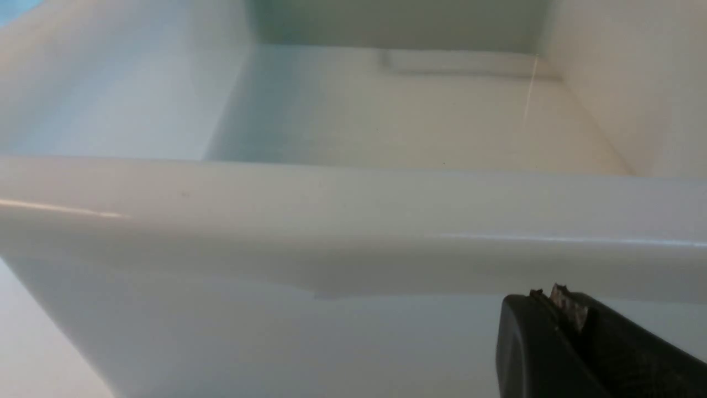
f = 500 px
### Measure how far the point at [464, 104] and the point at [571, 33] are from each other. [m] Answer in a sentence.
The straight-line distance between the point at [464, 104] and the point at [571, 33] is 0.135 meters.

### I need to know which of the point at [540, 104] and the point at [484, 40] is farther from the camera. Answer in a sentence.
Of the point at [540, 104] and the point at [484, 40], the more remote from the camera is the point at [484, 40].

### Guess how far the point at [571, 33] is from the lens. [m] Answer in a sentence.
Relative to the camera, the point at [571, 33] sits at a depth of 0.506 meters.

### Where along the depth axis is the point at [265, 44], counting from the camera? [m] Answer in a sentence.
The picture puts the point at [265, 44] at a depth of 0.566 meters.

### Can you tell how far the point at [497, 109] is from the camera? [m] Answer in a sentence.
The point at [497, 109] sits 0.483 meters from the camera.

